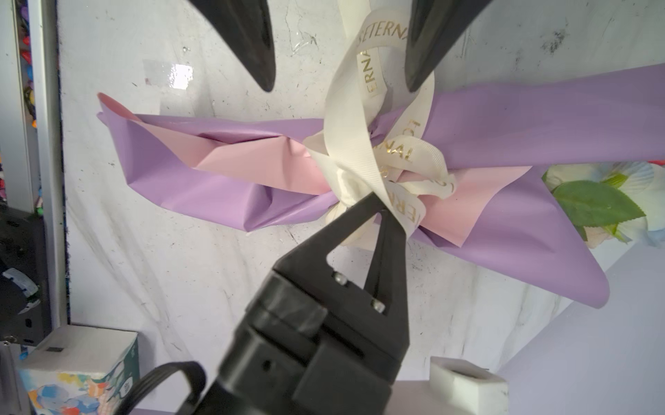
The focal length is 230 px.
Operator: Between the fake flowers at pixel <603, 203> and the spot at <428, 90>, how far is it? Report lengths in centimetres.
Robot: ~19.7cm
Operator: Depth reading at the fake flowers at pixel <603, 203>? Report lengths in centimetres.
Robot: Depth: 21.7cm.
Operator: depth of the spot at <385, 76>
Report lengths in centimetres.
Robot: I'd estimate 22.2cm.
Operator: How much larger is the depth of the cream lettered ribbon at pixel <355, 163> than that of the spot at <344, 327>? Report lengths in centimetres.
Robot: Close to 2.5cm.
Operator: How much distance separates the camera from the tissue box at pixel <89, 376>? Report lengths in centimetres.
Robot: I'd estimate 27.6cm.
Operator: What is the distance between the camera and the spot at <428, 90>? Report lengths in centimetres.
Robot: That's 18.4cm.
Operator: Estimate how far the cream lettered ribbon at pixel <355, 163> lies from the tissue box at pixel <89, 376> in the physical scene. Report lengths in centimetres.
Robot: Roughly 39.9cm.
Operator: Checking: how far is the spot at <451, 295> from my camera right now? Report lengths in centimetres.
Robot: Approximately 35.8cm.
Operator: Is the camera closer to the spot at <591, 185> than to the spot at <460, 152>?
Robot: No
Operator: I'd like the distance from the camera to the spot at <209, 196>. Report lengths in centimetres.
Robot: Somewhere near 20.6cm.
